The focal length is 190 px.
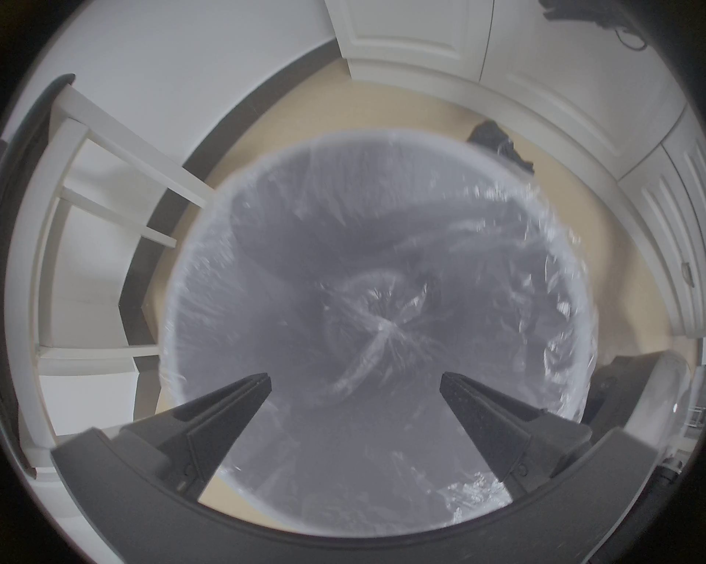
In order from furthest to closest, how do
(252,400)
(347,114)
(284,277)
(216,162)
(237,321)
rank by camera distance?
(216,162) → (347,114) → (284,277) → (237,321) → (252,400)

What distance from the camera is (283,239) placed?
120mm

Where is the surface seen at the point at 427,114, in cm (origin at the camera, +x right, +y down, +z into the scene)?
(18.6, -41.8, 35.7)

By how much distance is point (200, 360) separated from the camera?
9.8 centimetres

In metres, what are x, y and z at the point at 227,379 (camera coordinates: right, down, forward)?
(-0.089, 0.069, 0.111)

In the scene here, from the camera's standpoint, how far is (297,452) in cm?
10.2

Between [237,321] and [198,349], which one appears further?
[237,321]

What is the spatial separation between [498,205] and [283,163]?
0.372ft

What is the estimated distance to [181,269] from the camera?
9.2 cm

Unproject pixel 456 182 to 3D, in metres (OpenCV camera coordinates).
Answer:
(0.051, -0.049, 0.079)

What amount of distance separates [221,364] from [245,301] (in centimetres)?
4.8

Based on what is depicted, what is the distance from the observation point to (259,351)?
0.454 ft

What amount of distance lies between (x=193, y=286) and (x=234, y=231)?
1.69 inches

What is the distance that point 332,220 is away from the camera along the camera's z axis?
0.390 feet

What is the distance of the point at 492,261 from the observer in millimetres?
95

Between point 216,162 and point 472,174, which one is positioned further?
point 216,162

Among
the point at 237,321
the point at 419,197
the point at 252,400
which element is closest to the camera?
the point at 252,400

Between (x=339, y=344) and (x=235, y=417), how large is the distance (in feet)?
0.562

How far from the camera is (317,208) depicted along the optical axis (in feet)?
0.355

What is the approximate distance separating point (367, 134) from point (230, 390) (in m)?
0.137

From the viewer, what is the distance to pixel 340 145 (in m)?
0.087

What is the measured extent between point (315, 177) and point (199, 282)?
92 mm
